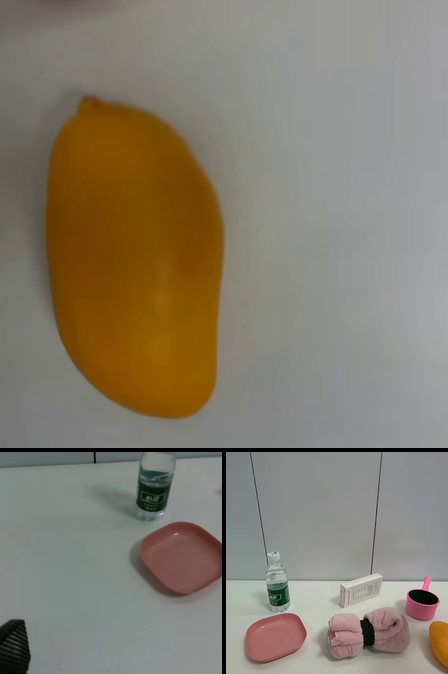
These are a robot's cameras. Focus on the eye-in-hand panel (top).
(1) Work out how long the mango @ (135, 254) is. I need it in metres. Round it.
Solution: 0.12 metres
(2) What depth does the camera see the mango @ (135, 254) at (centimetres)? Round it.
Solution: 24 centimetres
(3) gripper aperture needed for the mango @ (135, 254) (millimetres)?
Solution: 68 millimetres
